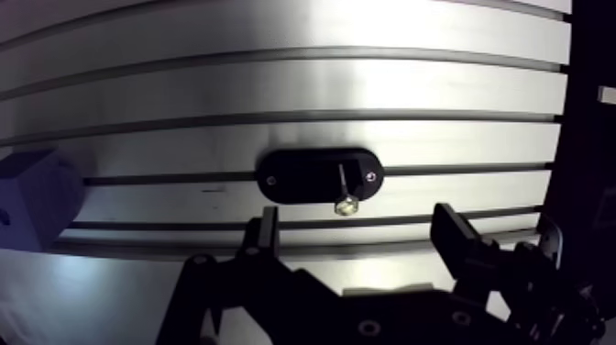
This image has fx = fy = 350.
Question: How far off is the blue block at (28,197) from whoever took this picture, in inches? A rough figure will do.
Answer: 9in.

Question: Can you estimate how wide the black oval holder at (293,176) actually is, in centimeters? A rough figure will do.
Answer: 4cm.

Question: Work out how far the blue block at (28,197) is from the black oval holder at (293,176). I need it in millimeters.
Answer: 234mm.

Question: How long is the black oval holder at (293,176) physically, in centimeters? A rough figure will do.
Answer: 11cm.

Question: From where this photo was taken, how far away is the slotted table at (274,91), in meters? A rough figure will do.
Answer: 0.27m.

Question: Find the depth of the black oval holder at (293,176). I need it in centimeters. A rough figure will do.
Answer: 28cm.

